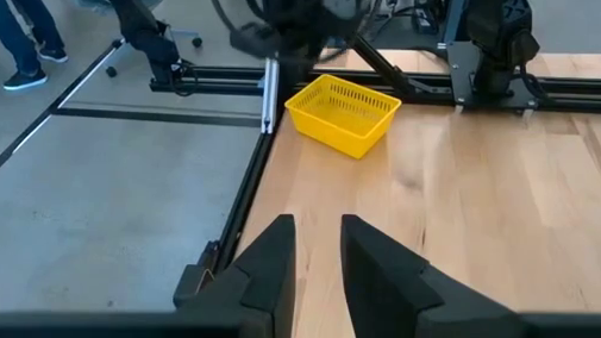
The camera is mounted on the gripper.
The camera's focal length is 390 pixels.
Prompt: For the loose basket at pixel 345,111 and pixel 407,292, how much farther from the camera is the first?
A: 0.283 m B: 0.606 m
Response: B

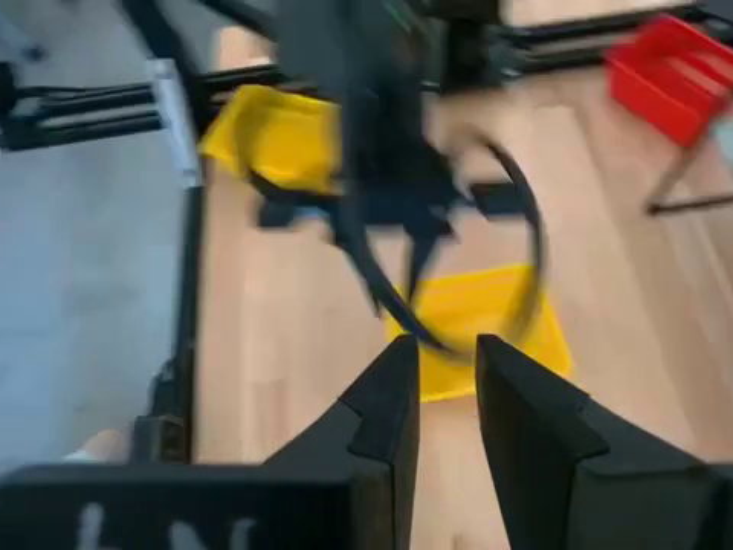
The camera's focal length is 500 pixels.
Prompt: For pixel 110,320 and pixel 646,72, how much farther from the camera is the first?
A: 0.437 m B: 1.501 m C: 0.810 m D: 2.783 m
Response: C

